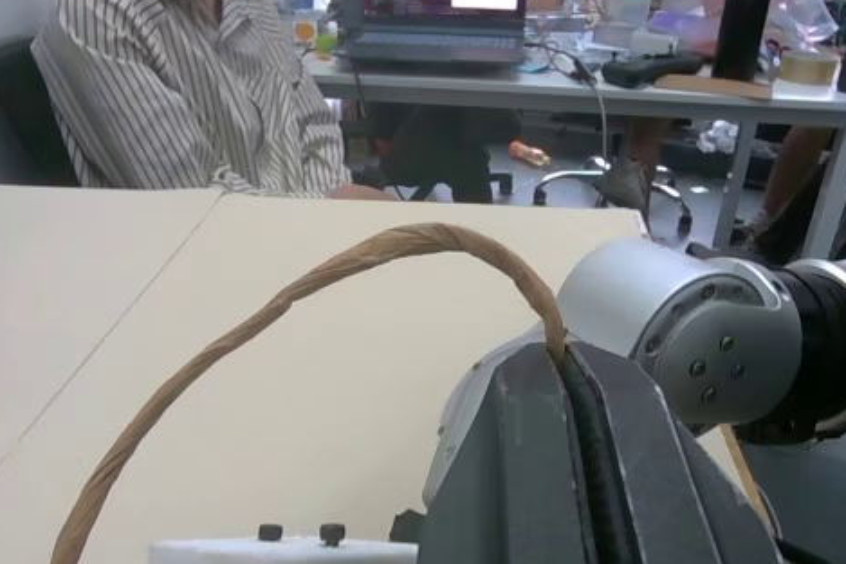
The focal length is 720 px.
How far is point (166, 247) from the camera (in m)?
0.688
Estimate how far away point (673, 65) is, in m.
1.078
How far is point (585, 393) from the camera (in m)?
0.082
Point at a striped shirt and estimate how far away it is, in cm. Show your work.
Pixel: (201, 65)
Edge pixels: (33, 49), (298, 60)
Apparent size = √((298 - 33)² + (60 - 49)²) = 265 px
Real size ≈ 32.4 cm
Distance from the camera = focal length × real size / apparent size = 720 × 32.4 / 265 = 88.0 cm
